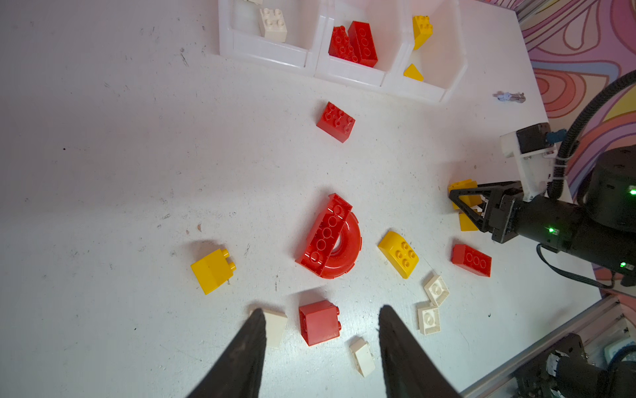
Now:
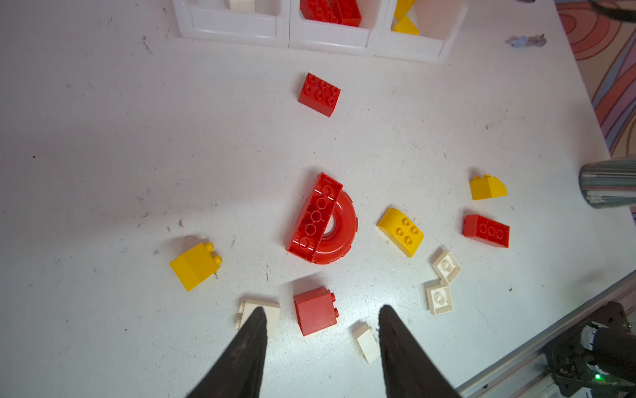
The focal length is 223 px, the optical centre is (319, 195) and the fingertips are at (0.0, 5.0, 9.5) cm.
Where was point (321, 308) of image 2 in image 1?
[326, 320]
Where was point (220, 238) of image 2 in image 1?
[235, 245]
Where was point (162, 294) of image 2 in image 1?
[174, 295]
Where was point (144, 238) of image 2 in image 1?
[162, 239]
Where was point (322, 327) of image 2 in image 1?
[325, 339]
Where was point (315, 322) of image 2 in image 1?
[320, 333]
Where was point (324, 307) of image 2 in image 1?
[329, 320]
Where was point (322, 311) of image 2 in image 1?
[327, 323]
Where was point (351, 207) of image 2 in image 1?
[357, 227]
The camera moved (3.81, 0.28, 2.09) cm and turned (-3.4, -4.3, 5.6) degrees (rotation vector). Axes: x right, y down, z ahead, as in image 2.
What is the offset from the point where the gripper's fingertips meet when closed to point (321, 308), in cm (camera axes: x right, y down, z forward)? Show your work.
Same point in image 1: (326, 320)
Lens distortion: small
With the camera's turn undone = (326, 320) rotated by (3.4, 4.3, -5.6) degrees = (354, 302)
Disparity in x = 354 - 321 = 33 px
Pixels from centre = 354 - 319 = 35 px
Depth = (focal length × move right - pixels from centre × move ahead) / disparity = (223 × 3.81 - 35 × 2.09) / 33 = (849.63 - 73.15) / 33 = 776.48 / 33 = 23.5 cm
Right of the camera ≈ 0.2 cm
Down from the camera ≈ 11.1 cm
From the fingertips = (right, down, depth) - fingertips = (0.2, 11.1, 23.5) - (0.0, 5.0, 9.5) = (0.2, 6.1, 14.0) cm
Between the fingers? no
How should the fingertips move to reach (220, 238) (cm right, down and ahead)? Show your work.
Same point in image 1: (235, 245)
Lens distortion: small
With the camera's turn undone = (235, 245) rotated by (3.4, 4.3, -5.6) degrees = (259, 237)
Disparity in x = 259 - 220 = 39 px
Pixels from centre = 259 - 319 = -60 px
Depth = (focal length × move right - pixels from centre × move ahead) / disparity = (223 × 3.81 - (-60) × 2.09) / 39 = (849.63 - (-125.4)) / 39 = 975.03 / 39 = 25.0 cm
Right of the camera ≈ -11.1 cm
Down from the camera ≈ 4.5 cm
From the fingertips = (right, down, depth) - fingertips = (-11.1, 4.5, 25.0) - (0.0, 5.0, 9.5) = (-11.1, -0.5, 15.5) cm
Between the fingers? no
